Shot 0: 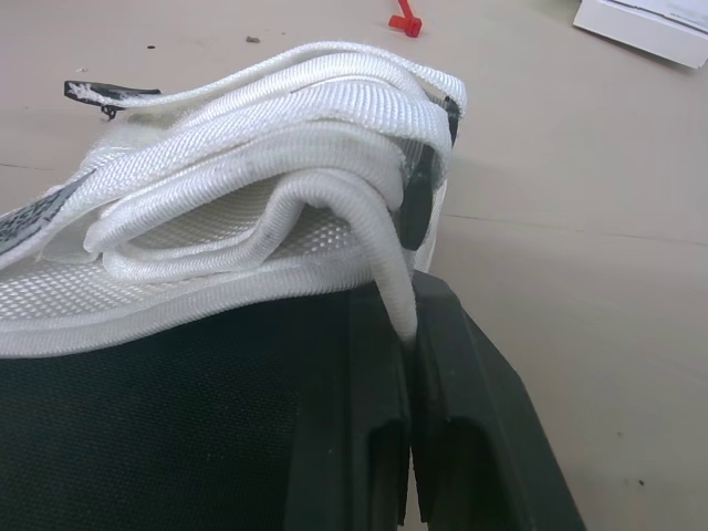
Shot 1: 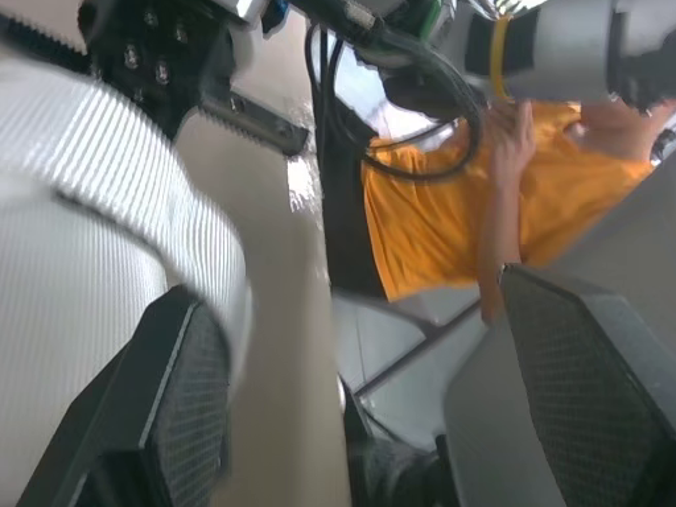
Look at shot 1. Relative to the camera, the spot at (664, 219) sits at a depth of 25.1 cm.
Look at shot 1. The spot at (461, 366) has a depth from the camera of 34.6 cm.
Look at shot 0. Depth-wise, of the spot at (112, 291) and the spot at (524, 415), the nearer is the spot at (524, 415).
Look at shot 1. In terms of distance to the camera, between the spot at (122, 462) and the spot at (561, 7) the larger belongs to the spot at (561, 7).
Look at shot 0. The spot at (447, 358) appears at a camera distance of 6.3 cm.
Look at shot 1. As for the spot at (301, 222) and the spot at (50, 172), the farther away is the spot at (301, 222).
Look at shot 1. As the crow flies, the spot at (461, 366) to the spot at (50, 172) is 30.0 cm.
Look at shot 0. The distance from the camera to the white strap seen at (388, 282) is 6.8 cm.
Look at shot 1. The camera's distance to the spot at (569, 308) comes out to 7.9 cm.
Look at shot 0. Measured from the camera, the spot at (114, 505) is 8.0 cm away.
